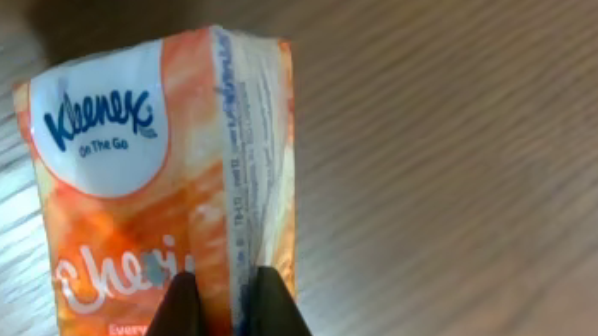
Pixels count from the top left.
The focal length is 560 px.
farther item, the spot at pixel (158, 242) vs the spot at pixel (357, 316): The spot at pixel (357, 316).
the spot at pixel (196, 314) observed depth: 82 mm.
true distance the spot at pixel (158, 242) to the spot at pixel (79, 294): 21 mm.
sensor-to-spot at pixel (43, 47) distance: 118 mm.
